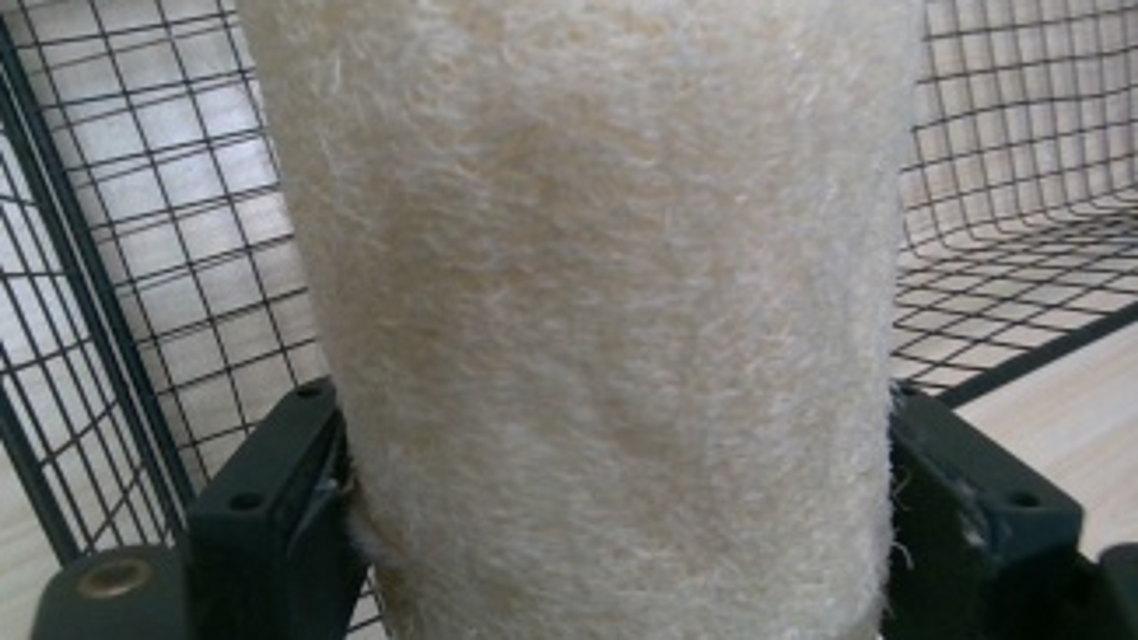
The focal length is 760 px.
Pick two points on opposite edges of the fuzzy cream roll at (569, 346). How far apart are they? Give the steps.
Physical size: about 5.0 cm
Opposite edges: (327, 346), (887, 346)
Apparent size = 887 - 327 = 560 px
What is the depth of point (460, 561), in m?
0.070
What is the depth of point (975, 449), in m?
0.077
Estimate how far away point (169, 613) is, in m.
0.062
